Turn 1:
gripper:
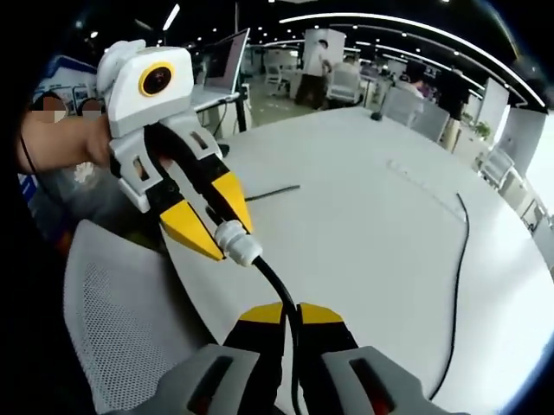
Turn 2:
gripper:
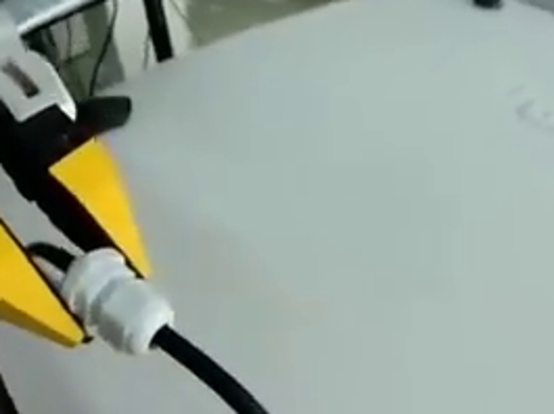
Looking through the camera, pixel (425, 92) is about 50.7 cm away.
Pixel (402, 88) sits 51.7 cm from the camera.
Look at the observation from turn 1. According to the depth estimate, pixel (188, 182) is 40.8 cm from the camera.
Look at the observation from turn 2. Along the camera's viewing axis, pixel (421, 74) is 54.7 cm out.
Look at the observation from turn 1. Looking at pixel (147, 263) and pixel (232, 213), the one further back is pixel (147, 263).
